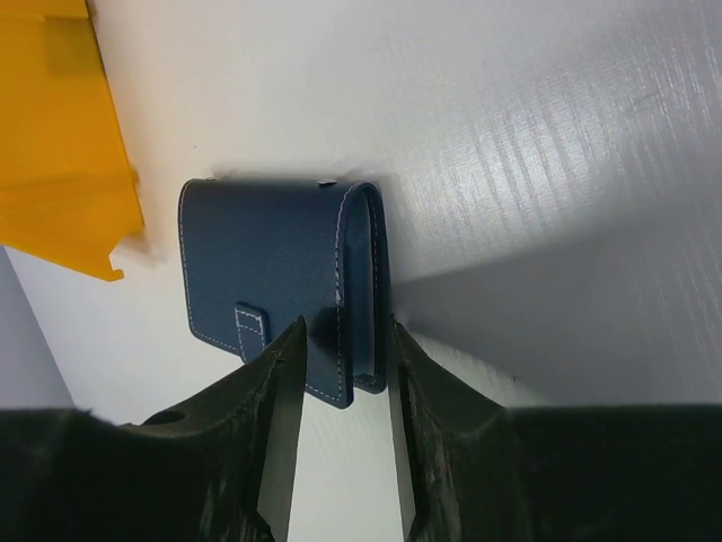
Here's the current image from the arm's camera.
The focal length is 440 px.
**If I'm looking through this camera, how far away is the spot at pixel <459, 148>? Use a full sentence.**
Seen from the camera, the spot at pixel <459, 148> lies at a depth of 12.1 centimetres.

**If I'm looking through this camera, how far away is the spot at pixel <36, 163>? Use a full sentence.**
Seen from the camera, the spot at pixel <36, 163> lies at a depth of 22.5 centimetres.

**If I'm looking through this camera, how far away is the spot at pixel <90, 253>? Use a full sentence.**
Seen from the camera, the spot at pixel <90, 253> lies at a depth of 25.4 centimetres.

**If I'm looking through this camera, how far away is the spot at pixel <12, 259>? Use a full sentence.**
Seen from the camera, the spot at pixel <12, 259> lies at a depth of 63.9 centimetres.

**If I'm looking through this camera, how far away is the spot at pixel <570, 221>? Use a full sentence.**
Seen from the camera, the spot at pixel <570, 221> lies at a depth of 10.7 centimetres.

